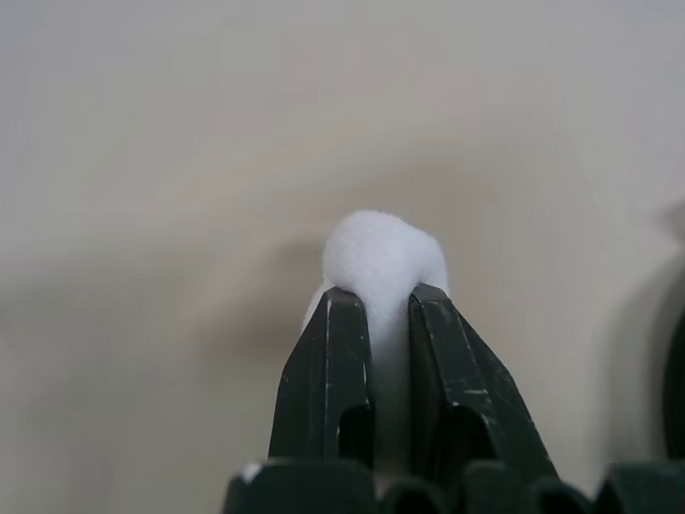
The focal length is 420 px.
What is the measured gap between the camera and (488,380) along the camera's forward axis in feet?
0.21

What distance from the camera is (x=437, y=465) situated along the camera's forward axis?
64 millimetres

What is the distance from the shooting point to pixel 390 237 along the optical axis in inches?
3.42

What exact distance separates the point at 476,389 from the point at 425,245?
0.125ft

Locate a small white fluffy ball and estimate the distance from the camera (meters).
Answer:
(383, 252), 0.084 meters

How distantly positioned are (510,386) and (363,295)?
30 millimetres

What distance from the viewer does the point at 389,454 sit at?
0.247 feet

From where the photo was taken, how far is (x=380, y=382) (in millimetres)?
77

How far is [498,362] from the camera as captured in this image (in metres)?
0.07

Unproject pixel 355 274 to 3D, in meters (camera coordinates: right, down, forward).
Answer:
(0.003, 0.003, 0.083)

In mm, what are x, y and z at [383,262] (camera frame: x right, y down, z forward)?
(8, 1, 83)

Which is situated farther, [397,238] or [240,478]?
[397,238]

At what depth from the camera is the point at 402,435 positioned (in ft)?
0.24

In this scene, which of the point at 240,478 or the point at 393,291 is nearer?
the point at 240,478

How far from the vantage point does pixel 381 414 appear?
7.6cm

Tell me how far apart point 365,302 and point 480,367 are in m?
0.02
